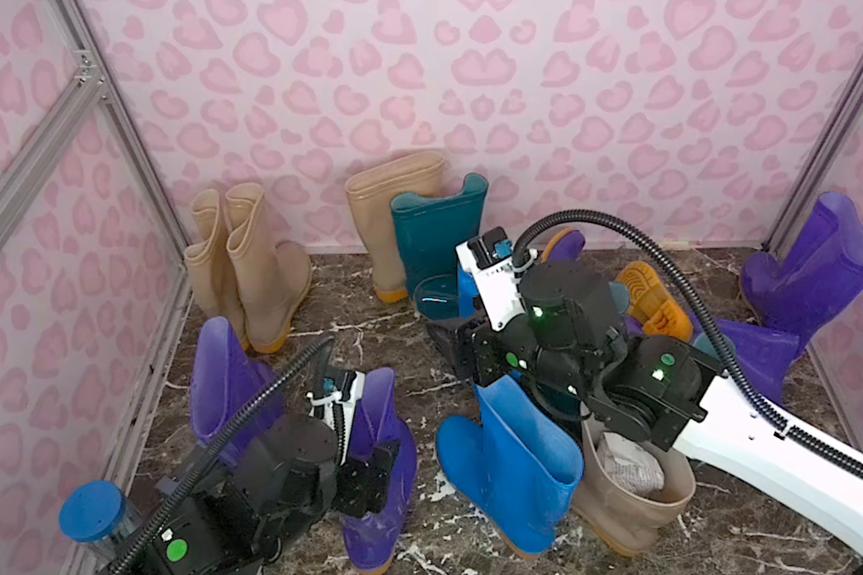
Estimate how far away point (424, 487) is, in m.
0.923
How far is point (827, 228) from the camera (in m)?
0.908
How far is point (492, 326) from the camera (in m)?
0.596
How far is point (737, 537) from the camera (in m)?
0.872
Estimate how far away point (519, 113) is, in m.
1.044
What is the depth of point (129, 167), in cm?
107.0
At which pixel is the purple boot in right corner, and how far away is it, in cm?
(792, 290), 100.3 cm
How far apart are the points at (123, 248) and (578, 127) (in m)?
0.817
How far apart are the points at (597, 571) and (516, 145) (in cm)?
69.7
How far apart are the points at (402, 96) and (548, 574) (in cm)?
76.7
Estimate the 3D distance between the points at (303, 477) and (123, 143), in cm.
80.4
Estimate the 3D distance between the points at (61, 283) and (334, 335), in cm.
42.9
